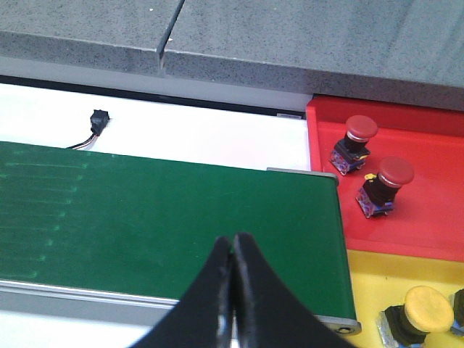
Prompt: If you cut the picture in two and binned the half with the yellow-capped button at x=428, y=309, which half, left or right, did you bin?
Response: right

Prompt: One statement says the red tray at x=424, y=226 is right of the image centre; another says it is left. Which should be accepted, the first or the second?
Response: the first

